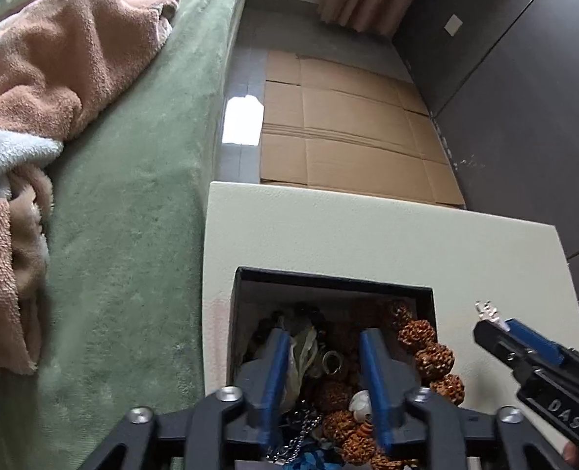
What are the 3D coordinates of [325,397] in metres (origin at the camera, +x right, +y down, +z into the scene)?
(0.017, 0.084, 0.140)

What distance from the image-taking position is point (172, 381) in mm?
153

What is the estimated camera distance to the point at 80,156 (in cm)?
19.6

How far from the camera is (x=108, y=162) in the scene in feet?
0.66

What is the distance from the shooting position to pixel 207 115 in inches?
10.34

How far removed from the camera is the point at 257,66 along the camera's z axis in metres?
0.99

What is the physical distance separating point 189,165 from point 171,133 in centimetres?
3.7

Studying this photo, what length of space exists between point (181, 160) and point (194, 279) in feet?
0.31

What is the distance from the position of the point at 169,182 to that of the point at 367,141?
83.2 cm

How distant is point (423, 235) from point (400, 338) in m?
0.13

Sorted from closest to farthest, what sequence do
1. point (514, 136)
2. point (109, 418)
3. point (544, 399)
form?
point (544, 399), point (109, 418), point (514, 136)

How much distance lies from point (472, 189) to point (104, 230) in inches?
40.16

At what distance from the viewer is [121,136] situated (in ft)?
0.70

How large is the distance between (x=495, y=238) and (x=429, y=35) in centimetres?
127.7

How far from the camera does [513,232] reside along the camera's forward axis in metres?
0.27

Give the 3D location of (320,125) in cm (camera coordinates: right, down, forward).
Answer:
(9.2, -34.6, 90.6)

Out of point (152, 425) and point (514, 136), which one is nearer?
point (152, 425)

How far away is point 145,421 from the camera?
0.06 meters

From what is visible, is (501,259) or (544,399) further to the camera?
(501,259)

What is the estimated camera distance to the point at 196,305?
7.14 inches

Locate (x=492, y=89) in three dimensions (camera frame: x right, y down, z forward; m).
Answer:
(0.649, -0.503, 0.748)

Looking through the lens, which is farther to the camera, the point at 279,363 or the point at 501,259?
the point at 501,259

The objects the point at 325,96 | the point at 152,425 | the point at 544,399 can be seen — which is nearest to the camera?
the point at 152,425
